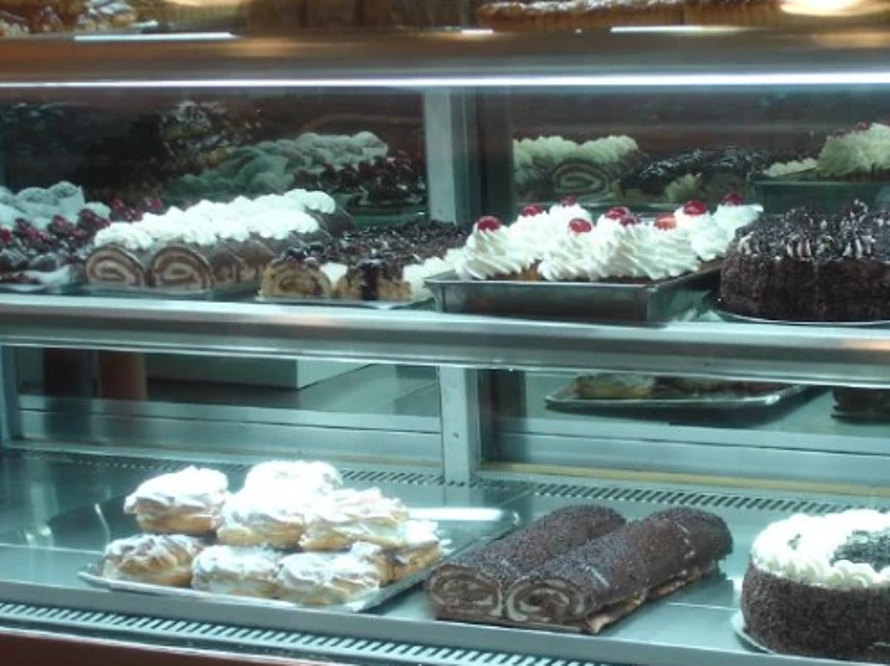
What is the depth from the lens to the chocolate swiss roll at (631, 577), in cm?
301.0
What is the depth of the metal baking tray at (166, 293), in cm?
353.9
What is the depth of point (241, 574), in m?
3.213
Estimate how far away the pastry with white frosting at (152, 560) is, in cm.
329.9
